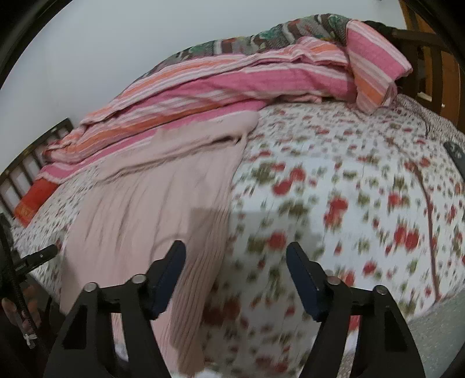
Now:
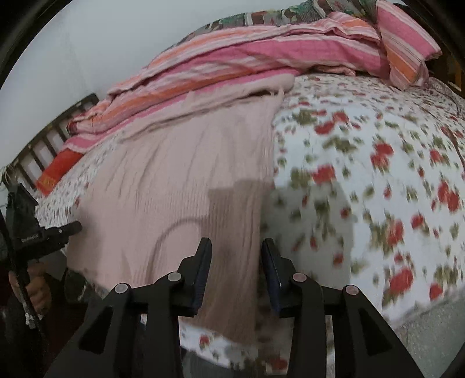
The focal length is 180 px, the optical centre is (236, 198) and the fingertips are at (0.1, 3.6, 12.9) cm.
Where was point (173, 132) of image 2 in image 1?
[144, 179]
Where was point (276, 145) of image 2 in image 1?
[235, 209]
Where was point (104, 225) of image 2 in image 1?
[86, 275]
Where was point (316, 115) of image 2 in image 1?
[275, 170]
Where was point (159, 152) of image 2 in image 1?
[131, 202]
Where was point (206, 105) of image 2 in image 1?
[173, 151]
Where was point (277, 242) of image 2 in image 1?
[237, 299]
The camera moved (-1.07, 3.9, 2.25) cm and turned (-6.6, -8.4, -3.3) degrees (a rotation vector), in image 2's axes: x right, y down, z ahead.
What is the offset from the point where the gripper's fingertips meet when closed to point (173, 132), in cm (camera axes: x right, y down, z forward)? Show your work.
In image 1: (144, 179)
Lens distortion: too large to triangulate
Depth ~ 24.6 cm
Right of the camera ~ -9.4 cm
Down from the camera ~ -9.9 cm
Offset = (right, down, depth) - fingertips = (-9.4, -9.9, 24.6) - (0.1, 3.6, 12.9) = (-9.5, -13.5, 11.7) cm
If I closed now, would that point be between the fingertips? no
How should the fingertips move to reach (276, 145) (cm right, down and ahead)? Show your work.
In image 1: (235, 209)
Lens distortion: small
Corrected for the turn = (235, 209) rotated by (6.6, 8.4, 3.3) degrees = (262, 189)
Shift in y = 189 - 145 = 44 px
Pixels from centre = 189 - 198 = -9 px
Depth = (focal length * move down - pixels from centre * move ahead) / shift = (180 * 3.9 - (-9) * 2.25) / 44 = (702 - (-20.25)) / 44 = 722.25 / 44 = 16.4 cm
Right of the camera ~ 3.9 cm
Down from the camera ~ -5.0 cm
Offset = (right, down, depth) - fingertips = (3.9, -5.0, 16.4) - (0.1, 3.6, 12.9) = (3.8, -8.6, 3.5) cm
If I closed now, would that point be between the fingertips? no
